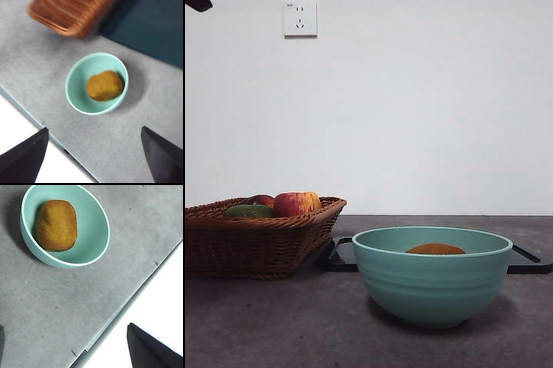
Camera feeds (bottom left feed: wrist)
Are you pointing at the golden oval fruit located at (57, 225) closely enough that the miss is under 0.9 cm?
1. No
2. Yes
1
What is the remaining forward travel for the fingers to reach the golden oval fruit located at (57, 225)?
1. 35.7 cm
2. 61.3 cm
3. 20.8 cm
3
